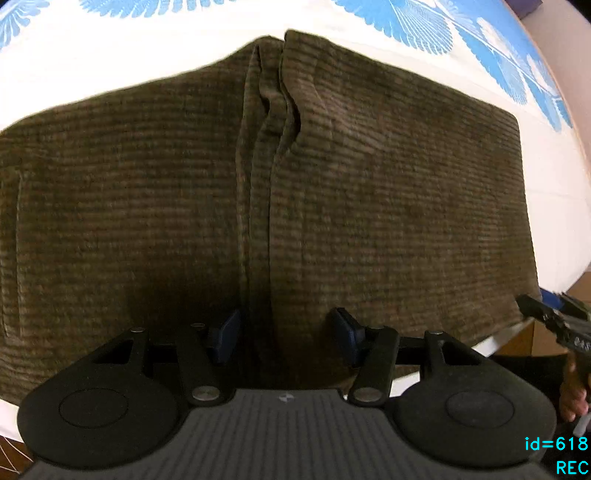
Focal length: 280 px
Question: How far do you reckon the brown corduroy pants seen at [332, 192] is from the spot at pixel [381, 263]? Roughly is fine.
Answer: 6 cm

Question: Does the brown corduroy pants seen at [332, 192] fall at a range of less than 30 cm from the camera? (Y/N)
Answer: Y

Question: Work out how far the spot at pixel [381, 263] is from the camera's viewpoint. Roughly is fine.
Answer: 17 cm

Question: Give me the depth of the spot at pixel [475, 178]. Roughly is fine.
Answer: 21 cm

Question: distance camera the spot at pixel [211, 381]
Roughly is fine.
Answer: 7 cm

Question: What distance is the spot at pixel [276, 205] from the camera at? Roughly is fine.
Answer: 15 cm

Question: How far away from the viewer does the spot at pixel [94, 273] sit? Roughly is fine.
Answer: 13 cm

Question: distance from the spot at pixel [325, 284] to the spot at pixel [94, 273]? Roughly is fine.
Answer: 14 cm

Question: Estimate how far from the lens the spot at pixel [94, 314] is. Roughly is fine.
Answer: 13 cm

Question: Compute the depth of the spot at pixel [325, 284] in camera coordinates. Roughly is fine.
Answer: 16 cm

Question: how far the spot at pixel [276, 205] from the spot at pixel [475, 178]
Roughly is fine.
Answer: 19 cm

